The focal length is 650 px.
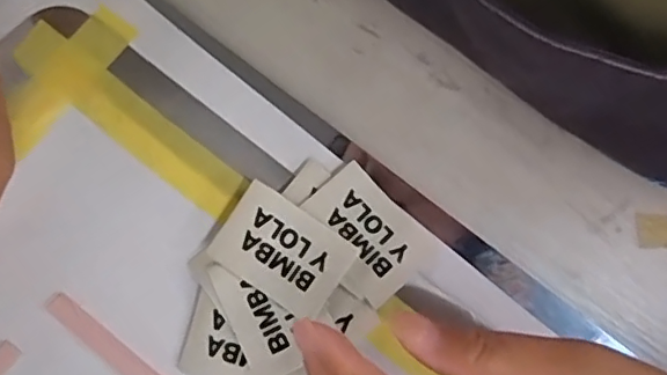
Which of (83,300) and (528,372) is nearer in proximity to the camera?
(528,372)

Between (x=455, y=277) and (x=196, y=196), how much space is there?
12.7 centimetres

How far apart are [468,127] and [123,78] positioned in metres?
0.176

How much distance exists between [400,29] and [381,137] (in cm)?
5.9

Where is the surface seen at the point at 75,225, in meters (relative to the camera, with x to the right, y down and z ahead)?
(-0.121, 0.018, 0.300)

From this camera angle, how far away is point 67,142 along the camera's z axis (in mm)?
304

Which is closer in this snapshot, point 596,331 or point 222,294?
point 222,294

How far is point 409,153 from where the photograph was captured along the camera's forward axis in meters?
0.331

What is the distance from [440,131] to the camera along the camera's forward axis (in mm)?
334

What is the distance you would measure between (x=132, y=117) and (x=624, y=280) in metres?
0.256

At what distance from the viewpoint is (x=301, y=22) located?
339 millimetres

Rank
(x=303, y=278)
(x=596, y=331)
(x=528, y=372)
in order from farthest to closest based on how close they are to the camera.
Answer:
1. (x=596, y=331)
2. (x=303, y=278)
3. (x=528, y=372)

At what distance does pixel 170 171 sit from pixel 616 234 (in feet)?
0.734

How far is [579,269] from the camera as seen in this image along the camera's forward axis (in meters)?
0.327

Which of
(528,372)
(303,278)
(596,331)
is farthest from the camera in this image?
(596,331)

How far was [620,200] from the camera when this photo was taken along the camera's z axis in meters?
0.333

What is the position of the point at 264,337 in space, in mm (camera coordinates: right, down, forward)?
(-30, 65, 280)

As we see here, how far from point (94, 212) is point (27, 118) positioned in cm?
5.6

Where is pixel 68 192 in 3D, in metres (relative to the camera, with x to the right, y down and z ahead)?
(-0.125, 0.002, 0.301)

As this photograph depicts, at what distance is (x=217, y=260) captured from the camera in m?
0.291

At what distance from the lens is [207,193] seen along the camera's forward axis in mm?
306

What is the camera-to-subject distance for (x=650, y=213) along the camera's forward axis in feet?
1.088

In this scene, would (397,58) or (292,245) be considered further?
(397,58)
